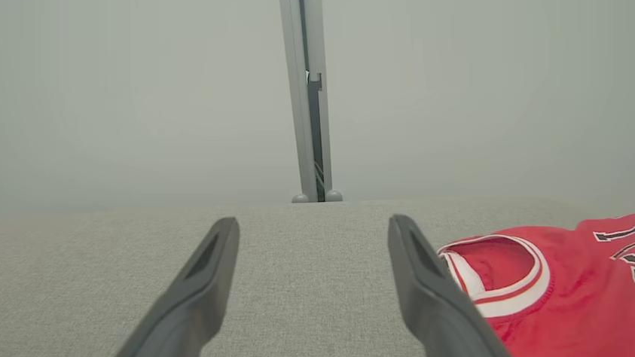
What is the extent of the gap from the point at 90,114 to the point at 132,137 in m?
0.086

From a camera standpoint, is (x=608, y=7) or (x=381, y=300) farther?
(x=608, y=7)

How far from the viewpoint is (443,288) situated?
8.3 centimetres

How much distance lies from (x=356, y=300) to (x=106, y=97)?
602 millimetres

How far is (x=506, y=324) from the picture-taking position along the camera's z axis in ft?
0.815

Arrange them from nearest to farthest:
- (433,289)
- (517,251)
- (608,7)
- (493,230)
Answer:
1. (433,289)
2. (517,251)
3. (493,230)
4. (608,7)

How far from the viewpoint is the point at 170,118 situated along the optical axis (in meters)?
0.686

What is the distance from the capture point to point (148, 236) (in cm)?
47.7

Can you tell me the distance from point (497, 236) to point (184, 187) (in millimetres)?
605

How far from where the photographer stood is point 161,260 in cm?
41.9

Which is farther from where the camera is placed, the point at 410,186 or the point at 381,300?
the point at 410,186

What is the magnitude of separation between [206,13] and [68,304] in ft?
1.549

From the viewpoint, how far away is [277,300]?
345 millimetres

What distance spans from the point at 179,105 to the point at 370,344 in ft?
1.805

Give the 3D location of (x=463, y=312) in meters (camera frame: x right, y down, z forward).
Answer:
(0.029, 0.027, 0.076)

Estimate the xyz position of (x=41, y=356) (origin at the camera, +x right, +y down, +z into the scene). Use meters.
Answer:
(-0.234, 0.152, 0.306)

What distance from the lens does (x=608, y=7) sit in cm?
59.9

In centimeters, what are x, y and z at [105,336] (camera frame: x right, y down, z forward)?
(-18.6, 13.9, 32.2)

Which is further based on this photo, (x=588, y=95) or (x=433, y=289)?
(x=588, y=95)

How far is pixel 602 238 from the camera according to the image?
1.026 feet

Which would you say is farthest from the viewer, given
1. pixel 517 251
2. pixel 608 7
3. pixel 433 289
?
pixel 608 7

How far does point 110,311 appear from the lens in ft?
1.146

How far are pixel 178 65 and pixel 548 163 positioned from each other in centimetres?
72.1
